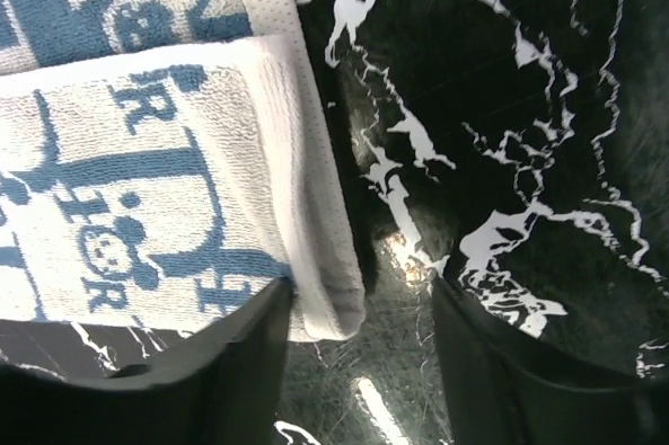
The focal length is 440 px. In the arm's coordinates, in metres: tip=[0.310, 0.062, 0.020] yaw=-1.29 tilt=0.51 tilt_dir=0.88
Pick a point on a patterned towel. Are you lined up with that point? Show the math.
Patterned towel: pixel (81, 7)
Where the gripper would land: (363, 282)
Error right in the image: about -0.091 m
Error up in the image: about 0.086 m
Image right, in the arm's axes = (cos(yaw), sin(yaw)) = (cos(-1.29), sin(-1.29)) = (0.277, -0.961)
Image up, in the arm's axes = (-sin(yaw), cos(yaw)) = (0.961, 0.277)
Move = error right * image right + error up * image up = -0.091 * (0.277, -0.961) + 0.086 * (0.961, 0.277) = (0.057, 0.111) m
Goal = tip + move = (0.310, 0.062) + (0.057, 0.111) = (0.367, 0.173) m
Distance to move = sqrt(0.057^2 + 0.111^2) = 0.125 m
Lined up (within 0.02 m)? 0.125 >= 0.02, so no
